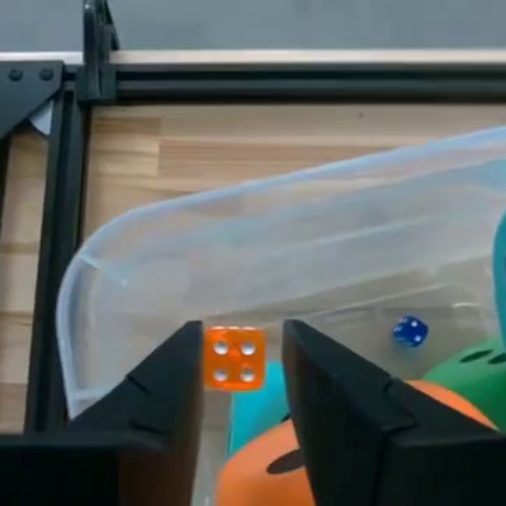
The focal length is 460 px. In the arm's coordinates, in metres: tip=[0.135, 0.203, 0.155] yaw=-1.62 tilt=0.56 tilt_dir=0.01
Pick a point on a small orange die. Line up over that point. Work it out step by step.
Small orange die: at (234, 343)
Where the gripper would land: (246, 336)
Offset right in the image: about -0.003 m
Offset up in the image: about -0.001 m
Image right, in the arm's axes = (cos(yaw), sin(yaw)) = (cos(-1.62), sin(-1.62)) = (-0.049, -0.999)
Image up, in the arm's axes = (-sin(yaw), cos(yaw)) = (0.999, -0.049)
Move = offset right * image right + offset up * image up = -0.003 * (-0.049, -0.999) + (-0.001) * (0.999, -0.049) = (-0.001, 0.003) m
Target = tip + move = (0.135, 0.203) + (-0.001, 0.003) = (0.134, 0.206) m
Length of the move = sqrt((-0.001)^2 + 0.003^2) = 0.003 m
Already lined up (within 0.02 m)? 0.003 < 0.02, so yes
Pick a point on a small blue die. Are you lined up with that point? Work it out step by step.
Small blue die: at (412, 331)
Where the gripper would land: (246, 336)
Offset right in the image: about 0.105 m
Offset up in the image: about 0.009 m
Image right, in the arm's axes = (cos(yaw), sin(yaw)) = (cos(-1.62), sin(-1.62)) = (-0.049, -0.999)
Image up, in the arm's axes = (-sin(yaw), cos(yaw)) = (0.999, -0.049)
Move = offset right * image right + offset up * image up = 0.105 * (-0.049, -0.999) + 0.009 * (0.999, -0.049) = (0.004, -0.105) m
Target = tip + move = (0.135, 0.203) + (0.004, -0.105) = (0.139, 0.098) m
Length of the move = sqrt(0.004^2 + (-0.105)^2) = 0.105 m
Lined up (within 0.02 m)? 0.105 >= 0.02, so no
